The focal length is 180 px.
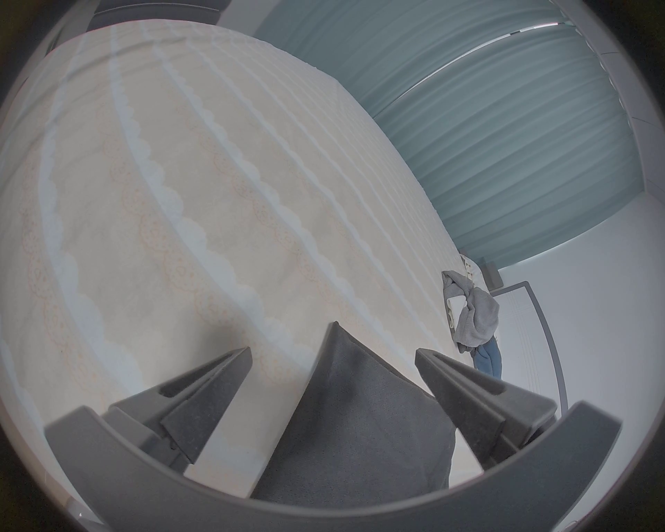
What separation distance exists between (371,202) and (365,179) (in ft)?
0.206

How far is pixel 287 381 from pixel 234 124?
244mm

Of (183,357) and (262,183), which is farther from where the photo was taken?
(262,183)

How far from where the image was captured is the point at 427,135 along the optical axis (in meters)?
1.034

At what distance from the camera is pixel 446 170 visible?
3.653ft

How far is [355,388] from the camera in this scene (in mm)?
123

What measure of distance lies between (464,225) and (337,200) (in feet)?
5.121

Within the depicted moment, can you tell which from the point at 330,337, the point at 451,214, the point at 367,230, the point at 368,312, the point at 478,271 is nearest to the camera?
the point at 330,337

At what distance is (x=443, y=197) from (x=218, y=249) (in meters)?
1.586

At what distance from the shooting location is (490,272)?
1273 millimetres

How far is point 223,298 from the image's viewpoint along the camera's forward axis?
9.9cm

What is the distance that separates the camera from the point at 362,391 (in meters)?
0.124

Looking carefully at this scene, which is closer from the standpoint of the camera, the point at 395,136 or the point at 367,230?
the point at 367,230

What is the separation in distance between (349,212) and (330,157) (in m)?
0.108

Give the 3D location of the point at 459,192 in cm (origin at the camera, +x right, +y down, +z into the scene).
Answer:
(100.2, -57.3, 115.8)

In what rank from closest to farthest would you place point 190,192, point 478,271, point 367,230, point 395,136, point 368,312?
point 190,192, point 368,312, point 367,230, point 478,271, point 395,136

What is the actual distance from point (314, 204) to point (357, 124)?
542mm

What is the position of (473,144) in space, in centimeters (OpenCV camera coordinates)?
(102.1, -86.9, 91.4)

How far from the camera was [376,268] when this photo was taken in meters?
0.229

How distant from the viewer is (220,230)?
0.111m

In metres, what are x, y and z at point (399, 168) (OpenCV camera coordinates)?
(0.295, -0.416, 0.683)

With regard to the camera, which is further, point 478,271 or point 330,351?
point 478,271

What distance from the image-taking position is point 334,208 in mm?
213
